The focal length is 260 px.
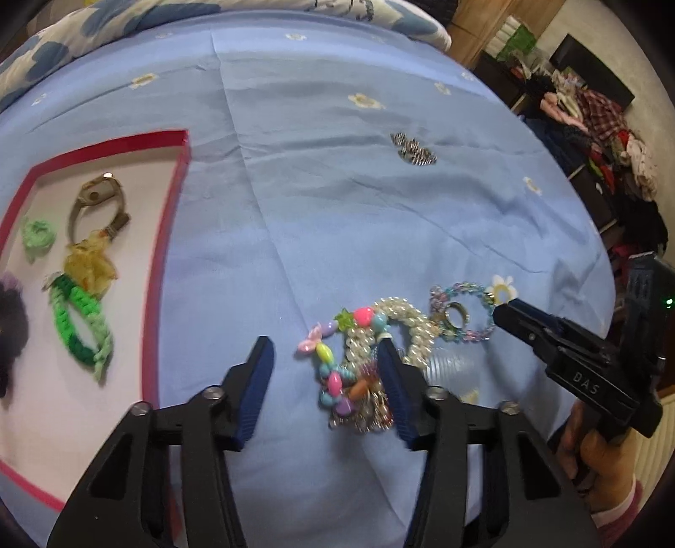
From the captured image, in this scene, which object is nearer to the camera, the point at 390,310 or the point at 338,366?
the point at 338,366

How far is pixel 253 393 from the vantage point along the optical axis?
0.271 ft

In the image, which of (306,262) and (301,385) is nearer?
(301,385)

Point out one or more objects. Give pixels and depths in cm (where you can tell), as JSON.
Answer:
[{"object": "ring", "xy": [462, 312]}, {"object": "red-rimmed tray", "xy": [179, 177], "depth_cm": 16.3}, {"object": "small silver chain", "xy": [414, 154]}, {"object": "watch", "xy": [97, 202]}, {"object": "clear comb", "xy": [452, 371]}]

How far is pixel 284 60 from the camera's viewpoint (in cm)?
29.9

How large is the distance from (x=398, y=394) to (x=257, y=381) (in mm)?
51

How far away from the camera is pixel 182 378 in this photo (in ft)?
0.40

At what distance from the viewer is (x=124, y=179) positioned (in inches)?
6.38

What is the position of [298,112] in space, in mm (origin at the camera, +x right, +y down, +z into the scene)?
(-29, -181, 243)

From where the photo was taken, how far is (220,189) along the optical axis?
0.593ft

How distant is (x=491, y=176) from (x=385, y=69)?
30.2 cm

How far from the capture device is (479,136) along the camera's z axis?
35.4 centimetres

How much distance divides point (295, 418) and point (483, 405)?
0.14 meters

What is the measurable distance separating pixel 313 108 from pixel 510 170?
1.104ft

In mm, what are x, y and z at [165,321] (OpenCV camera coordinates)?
(-94, 26, 132)

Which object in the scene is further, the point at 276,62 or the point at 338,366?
the point at 276,62

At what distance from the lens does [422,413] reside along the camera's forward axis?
0.229 feet

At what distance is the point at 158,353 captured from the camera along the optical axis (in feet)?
0.40
